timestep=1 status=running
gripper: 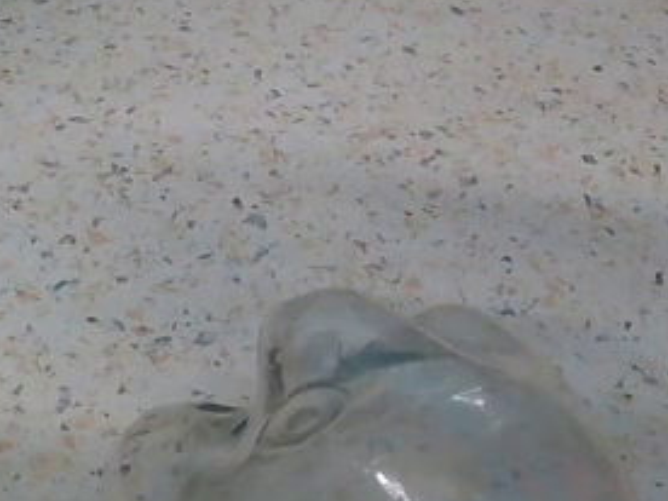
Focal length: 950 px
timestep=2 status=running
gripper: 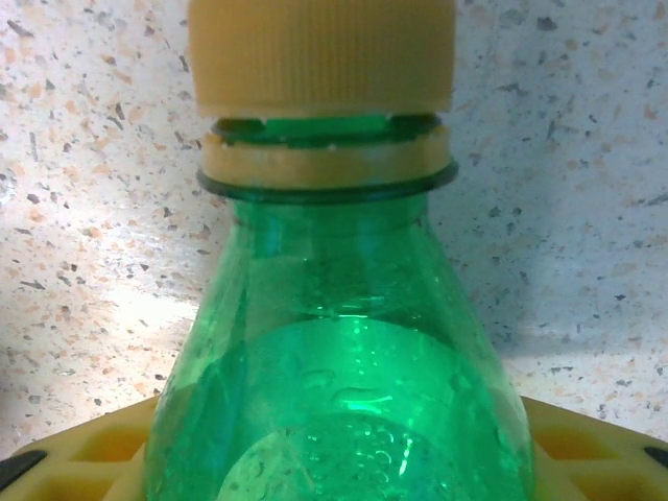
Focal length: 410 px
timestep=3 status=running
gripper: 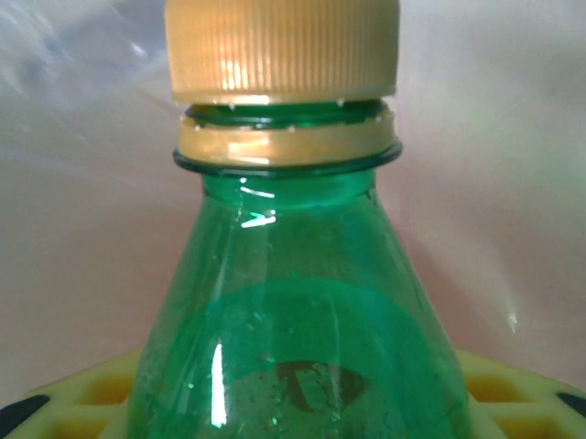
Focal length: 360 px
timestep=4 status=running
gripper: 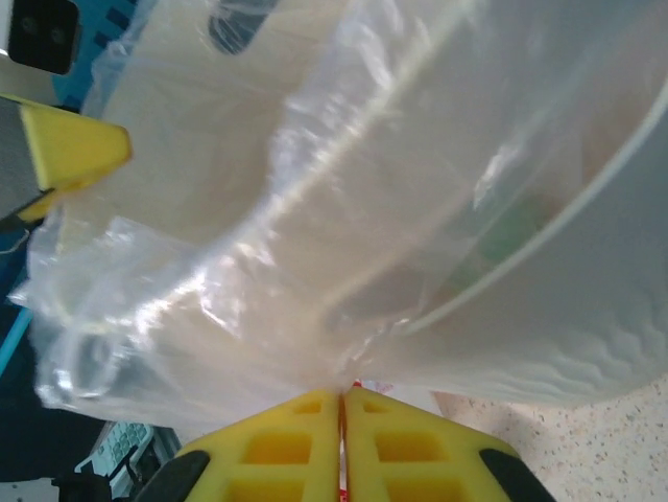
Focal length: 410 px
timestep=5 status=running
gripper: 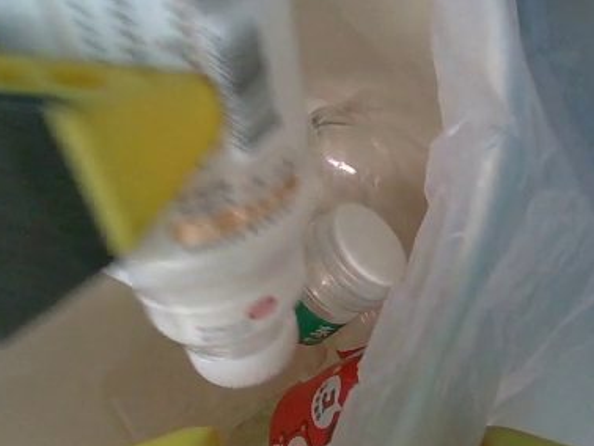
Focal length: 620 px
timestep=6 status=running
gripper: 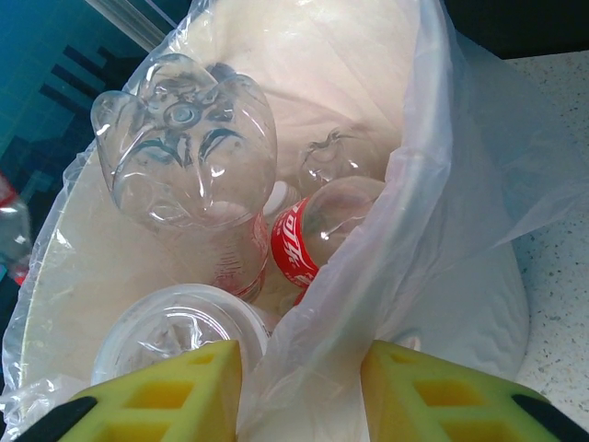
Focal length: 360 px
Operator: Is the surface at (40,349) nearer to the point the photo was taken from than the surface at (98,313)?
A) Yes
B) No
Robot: A
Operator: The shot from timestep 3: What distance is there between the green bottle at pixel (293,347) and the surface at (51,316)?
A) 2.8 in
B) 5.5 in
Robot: B
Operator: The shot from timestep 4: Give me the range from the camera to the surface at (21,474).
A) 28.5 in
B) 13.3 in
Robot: A
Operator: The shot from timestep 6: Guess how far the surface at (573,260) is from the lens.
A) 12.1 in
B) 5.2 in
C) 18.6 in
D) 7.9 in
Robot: A
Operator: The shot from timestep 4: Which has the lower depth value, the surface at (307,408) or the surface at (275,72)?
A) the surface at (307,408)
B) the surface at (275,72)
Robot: A
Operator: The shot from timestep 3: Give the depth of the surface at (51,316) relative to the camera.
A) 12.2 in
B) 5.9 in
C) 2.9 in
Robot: B
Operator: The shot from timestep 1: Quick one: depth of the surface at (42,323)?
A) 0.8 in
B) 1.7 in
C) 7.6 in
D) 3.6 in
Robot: C
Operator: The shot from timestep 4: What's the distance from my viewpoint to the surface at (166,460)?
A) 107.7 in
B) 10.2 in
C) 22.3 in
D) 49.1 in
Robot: C
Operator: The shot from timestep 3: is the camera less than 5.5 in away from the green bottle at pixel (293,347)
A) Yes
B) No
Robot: A
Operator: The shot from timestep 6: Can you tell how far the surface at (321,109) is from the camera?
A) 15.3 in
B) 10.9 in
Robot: B
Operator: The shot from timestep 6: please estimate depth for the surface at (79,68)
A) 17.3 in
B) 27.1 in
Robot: B
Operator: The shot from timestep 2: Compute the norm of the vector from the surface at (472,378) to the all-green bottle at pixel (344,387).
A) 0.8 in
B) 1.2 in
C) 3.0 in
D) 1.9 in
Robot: A
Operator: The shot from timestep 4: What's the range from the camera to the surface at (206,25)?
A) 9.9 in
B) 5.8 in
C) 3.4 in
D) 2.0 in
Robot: A
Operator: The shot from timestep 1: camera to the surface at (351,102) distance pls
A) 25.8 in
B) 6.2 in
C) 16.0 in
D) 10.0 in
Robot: D
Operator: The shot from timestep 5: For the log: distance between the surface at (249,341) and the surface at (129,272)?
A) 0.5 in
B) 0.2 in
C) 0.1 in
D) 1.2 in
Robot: D
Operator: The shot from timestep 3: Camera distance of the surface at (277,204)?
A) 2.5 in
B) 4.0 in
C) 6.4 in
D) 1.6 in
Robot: A
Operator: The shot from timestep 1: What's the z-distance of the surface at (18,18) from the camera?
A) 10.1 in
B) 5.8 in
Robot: A
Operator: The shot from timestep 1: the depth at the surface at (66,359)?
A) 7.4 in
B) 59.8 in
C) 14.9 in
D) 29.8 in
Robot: A
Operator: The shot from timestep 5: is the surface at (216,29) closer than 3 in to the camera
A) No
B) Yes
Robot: A
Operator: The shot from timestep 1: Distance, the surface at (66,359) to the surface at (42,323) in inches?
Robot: 0.4 in
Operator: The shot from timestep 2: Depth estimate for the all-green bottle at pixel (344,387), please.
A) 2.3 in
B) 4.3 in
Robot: A
